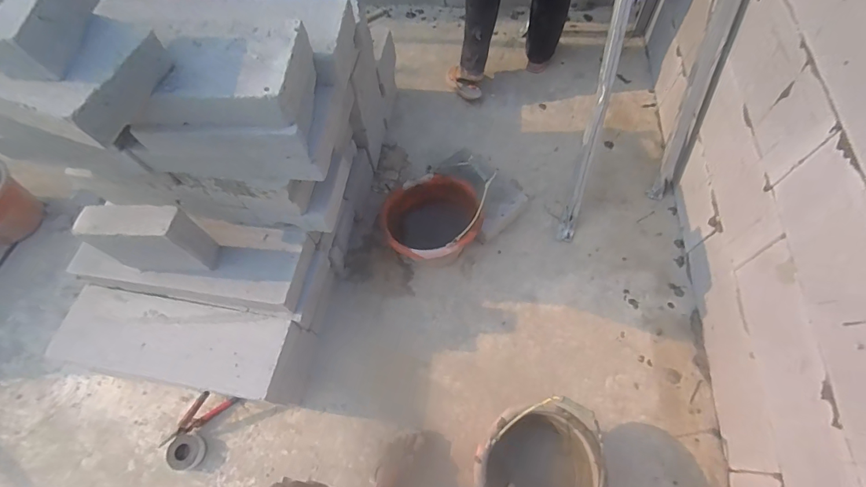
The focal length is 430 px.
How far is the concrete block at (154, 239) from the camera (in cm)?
101.1
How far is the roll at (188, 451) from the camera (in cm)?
115.5
